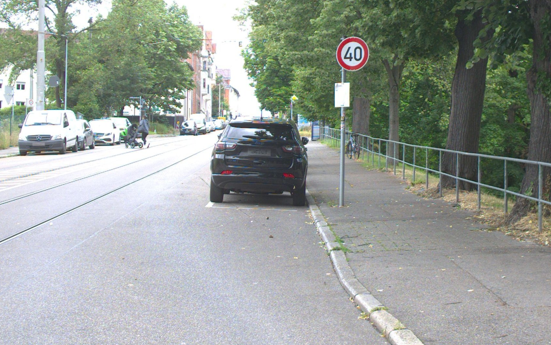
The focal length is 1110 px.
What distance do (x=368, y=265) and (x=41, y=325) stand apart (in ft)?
14.3

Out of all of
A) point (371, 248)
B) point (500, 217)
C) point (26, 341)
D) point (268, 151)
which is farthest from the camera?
point (268, 151)

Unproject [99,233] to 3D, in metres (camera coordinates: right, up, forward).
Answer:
(-2.32, -0.80, 14.63)

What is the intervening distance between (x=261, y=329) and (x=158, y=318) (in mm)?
874

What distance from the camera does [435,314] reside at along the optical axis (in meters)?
8.54

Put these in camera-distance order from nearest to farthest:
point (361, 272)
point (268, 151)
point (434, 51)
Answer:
point (361, 272) < point (268, 151) < point (434, 51)

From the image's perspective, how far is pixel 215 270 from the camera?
1149cm

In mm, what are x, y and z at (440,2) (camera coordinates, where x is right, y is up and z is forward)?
(3231, 3291, 21713)

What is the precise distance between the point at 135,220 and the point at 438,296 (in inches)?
320

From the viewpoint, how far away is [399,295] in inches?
377

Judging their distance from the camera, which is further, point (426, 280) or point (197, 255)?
point (197, 255)

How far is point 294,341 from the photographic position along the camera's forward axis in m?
7.85

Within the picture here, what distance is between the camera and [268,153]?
2012 centimetres

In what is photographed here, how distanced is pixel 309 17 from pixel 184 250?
21799 mm

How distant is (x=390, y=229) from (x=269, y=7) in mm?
22066

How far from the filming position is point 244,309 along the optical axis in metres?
9.12

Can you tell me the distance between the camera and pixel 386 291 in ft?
32.5

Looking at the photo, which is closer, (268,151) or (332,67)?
(268,151)

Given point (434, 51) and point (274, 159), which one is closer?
point (274, 159)

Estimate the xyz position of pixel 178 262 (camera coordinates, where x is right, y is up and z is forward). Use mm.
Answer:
(-1048, -970, 12070)

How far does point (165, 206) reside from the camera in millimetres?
19345

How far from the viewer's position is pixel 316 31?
34.2 metres

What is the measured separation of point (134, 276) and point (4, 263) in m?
1.63
